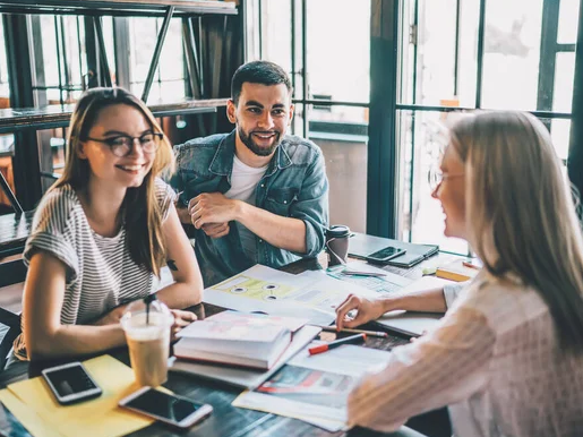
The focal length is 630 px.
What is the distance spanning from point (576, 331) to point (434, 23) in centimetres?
193

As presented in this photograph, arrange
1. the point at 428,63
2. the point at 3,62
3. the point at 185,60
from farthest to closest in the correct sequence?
the point at 3,62, the point at 185,60, the point at 428,63

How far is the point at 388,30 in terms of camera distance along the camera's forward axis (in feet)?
8.40

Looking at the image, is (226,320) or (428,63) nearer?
(226,320)

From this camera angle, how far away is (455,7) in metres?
2.48

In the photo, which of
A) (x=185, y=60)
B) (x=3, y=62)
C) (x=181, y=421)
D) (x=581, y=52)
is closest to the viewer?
(x=181, y=421)

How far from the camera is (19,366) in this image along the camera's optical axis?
1.24 metres

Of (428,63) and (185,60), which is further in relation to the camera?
(185,60)

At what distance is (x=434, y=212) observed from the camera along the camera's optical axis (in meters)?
2.87

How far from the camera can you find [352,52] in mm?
2805

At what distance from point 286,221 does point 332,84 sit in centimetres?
117

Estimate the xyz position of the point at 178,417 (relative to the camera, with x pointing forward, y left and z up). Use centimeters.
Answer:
(103, 18, -32)

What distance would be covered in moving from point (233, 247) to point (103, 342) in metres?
0.87

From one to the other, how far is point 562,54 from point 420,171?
2.49 ft

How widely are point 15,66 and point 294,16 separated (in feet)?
6.33

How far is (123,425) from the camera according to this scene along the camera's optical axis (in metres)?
1.02

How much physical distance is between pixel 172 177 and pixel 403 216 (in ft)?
3.66

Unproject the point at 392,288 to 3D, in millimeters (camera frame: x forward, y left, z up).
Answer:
(1638, -264, -182)

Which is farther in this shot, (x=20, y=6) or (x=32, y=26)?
(x=32, y=26)

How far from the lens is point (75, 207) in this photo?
143 centimetres

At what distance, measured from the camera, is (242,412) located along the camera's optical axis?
41.6 inches

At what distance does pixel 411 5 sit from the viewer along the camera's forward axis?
257 centimetres

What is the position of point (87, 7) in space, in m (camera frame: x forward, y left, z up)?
(2.31, 0.74, 0.77)
